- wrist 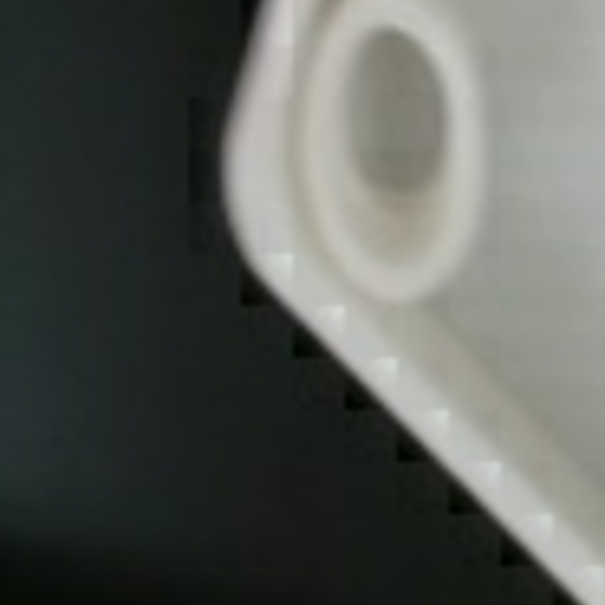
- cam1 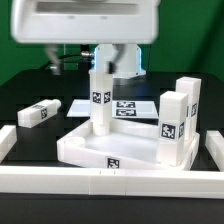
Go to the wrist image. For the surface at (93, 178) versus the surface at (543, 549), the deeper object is the surface at (93, 178).
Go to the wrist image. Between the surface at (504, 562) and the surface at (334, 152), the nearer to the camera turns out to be the surface at (334, 152).
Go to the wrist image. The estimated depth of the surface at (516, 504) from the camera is 19.6 cm.
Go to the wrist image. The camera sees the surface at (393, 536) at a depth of 23.5 cm.
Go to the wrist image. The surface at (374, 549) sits 23.6 cm from the camera.
